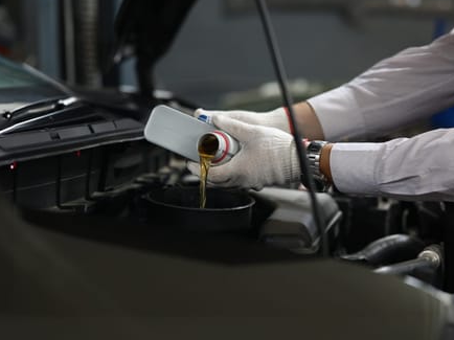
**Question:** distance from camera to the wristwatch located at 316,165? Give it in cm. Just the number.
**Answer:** 132.9

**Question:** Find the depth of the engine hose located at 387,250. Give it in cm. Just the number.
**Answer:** 136.0

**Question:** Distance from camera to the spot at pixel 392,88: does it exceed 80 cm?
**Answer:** Yes

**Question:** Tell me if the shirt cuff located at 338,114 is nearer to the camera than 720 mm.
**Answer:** No

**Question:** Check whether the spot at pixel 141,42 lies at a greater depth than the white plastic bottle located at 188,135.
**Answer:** Yes

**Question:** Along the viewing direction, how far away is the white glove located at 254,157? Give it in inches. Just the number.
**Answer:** 51.9

